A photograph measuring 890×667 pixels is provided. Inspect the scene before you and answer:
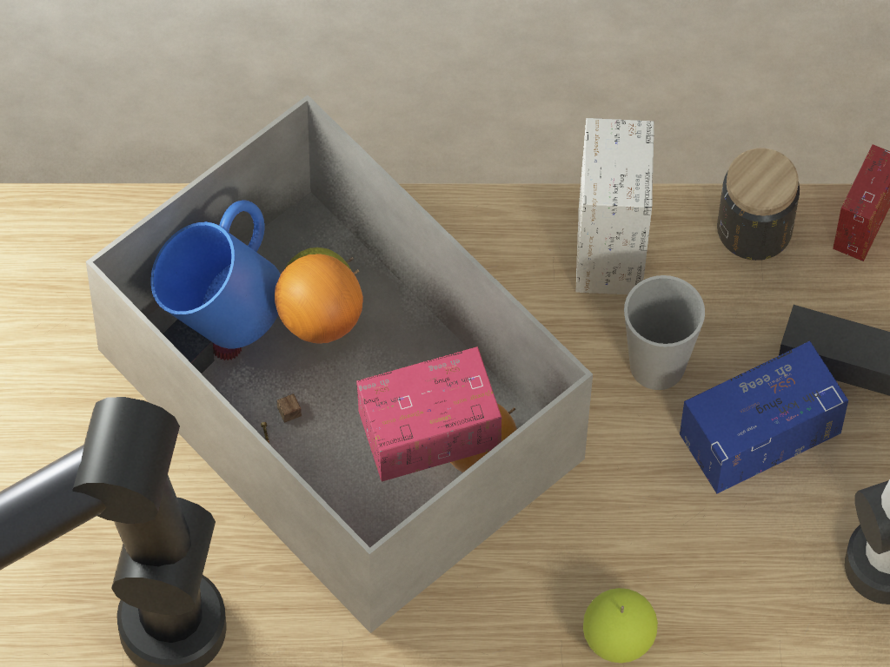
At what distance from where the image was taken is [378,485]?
3623 millimetres

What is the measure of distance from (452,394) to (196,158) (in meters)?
0.986

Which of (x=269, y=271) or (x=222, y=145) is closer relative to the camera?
(x=269, y=271)

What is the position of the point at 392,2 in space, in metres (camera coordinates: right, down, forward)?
(-0.054, -0.342, 4.125)

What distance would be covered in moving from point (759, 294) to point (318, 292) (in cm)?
43.8

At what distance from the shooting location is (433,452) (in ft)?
11.529

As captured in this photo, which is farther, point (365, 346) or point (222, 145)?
point (222, 145)

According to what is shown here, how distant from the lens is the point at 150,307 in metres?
3.693

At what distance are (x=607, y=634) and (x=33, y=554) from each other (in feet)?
1.720

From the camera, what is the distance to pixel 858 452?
3647mm

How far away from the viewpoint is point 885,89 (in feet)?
14.058

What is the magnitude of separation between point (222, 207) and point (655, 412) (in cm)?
43.9

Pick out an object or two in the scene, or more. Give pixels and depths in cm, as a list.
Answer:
- cup [661, 329]: 367.6 cm

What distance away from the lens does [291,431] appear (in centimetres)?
364.8

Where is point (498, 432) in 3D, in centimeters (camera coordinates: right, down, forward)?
(4.7, 8.7, 351.6)

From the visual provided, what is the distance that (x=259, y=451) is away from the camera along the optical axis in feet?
11.407

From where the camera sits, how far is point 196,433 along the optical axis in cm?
360.1

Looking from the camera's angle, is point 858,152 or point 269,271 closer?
point 269,271
